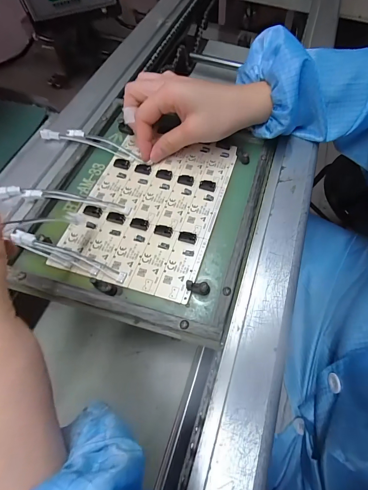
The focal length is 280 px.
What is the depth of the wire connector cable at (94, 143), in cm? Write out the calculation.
Opposite edges: (39, 130), (139, 155)
Real size ≈ 11.1 cm
Size in the image = sqrt((139 - 39)^2 + (155 - 130)^2) = 103 px
Distance from the camera = focal length * real size / size in the image = 280 * 11.1 / 103 = 30.2 cm
